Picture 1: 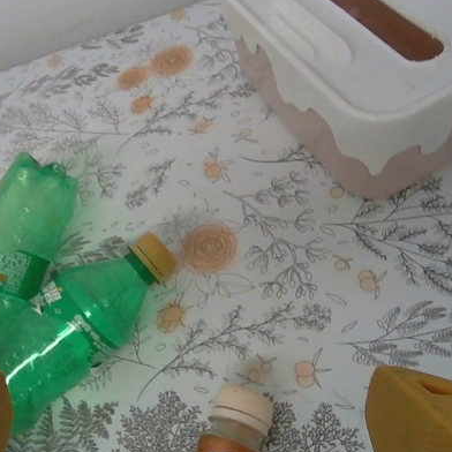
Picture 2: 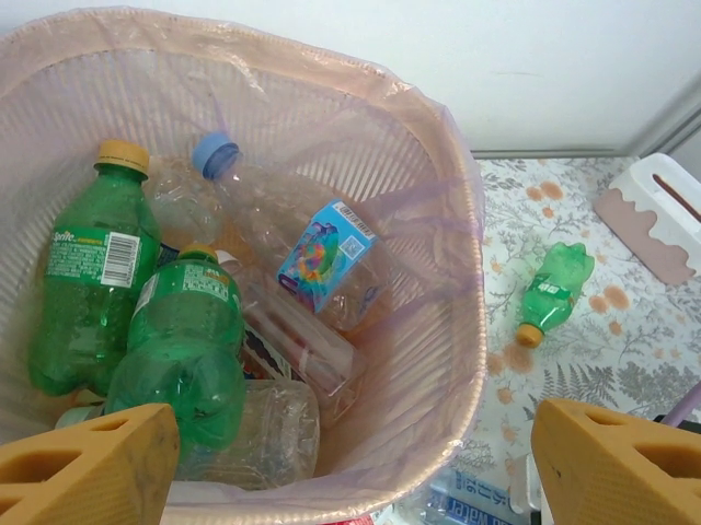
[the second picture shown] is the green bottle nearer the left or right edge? left
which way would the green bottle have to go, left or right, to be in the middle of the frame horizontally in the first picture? right
